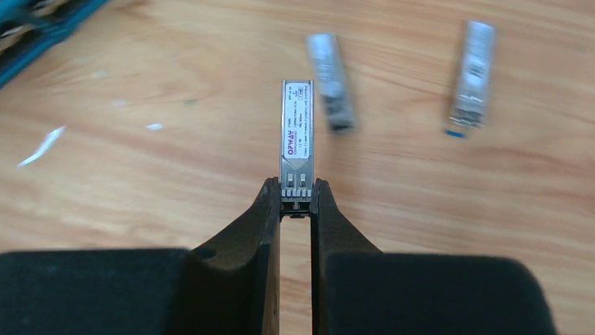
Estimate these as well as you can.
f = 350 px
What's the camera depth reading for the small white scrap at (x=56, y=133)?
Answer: Its depth is about 8.2 in.
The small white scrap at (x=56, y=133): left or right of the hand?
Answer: Confirmed: left.
